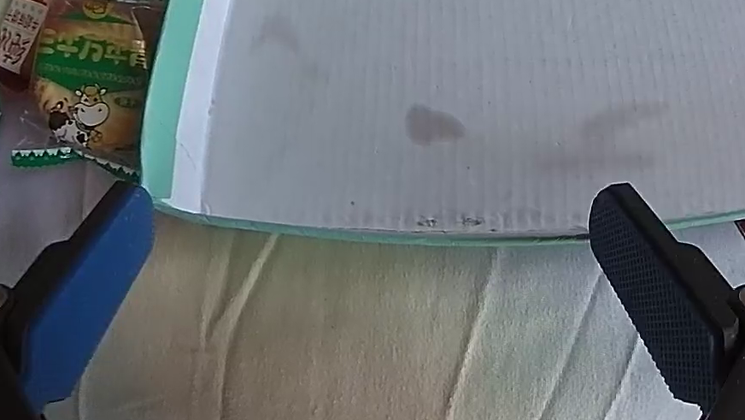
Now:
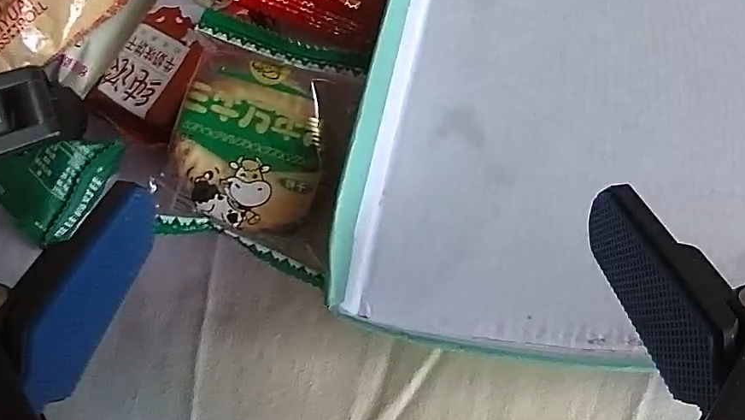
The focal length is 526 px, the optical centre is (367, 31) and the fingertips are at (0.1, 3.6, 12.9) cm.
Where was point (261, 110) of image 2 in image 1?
[95, 42]
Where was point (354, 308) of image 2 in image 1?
[190, 207]
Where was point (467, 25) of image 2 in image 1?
out of view
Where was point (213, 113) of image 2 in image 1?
[59, 52]
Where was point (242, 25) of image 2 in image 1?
out of view
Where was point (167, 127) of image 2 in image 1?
[29, 72]
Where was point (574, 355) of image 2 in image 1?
[404, 237]
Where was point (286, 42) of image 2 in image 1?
out of view
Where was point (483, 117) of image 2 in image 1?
[297, 22]
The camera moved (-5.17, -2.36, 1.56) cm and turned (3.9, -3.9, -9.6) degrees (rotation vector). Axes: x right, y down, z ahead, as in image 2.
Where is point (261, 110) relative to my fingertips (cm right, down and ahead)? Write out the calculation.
Same point in image 1: (95, 42)
Lens distortion: too large to triangulate
Depth by eye ≈ 15.7 cm
Right of the camera = (x - centre x) × depth / focal length = (261 - 367) × 15.7 / 526 = -3.2 cm
Down from the camera = (y - centre y) × depth / focal length = (110 - 31) × 15.7 / 526 = 2.4 cm
Offset = (right, down, depth) - fingertips = (-3.2, 2.4, 15.7) - (0.1, 3.6, 12.9) = (-3.3, -1.2, 2.8) cm
Between the fingers? no
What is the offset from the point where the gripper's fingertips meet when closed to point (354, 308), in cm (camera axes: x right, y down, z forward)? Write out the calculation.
Same point in image 1: (190, 207)
Lens distortion: too large to triangulate
Depth by eye ≈ 13.7 cm
Right of the camera ≈ -0.4 cm
Down from the camera ≈ 8.0 cm
Offset = (right, down, depth) - fingertips = (-0.4, 8.0, 13.7) - (0.1, 3.6, 12.9) = (-0.5, 4.4, 0.8) cm
Between the fingers? no
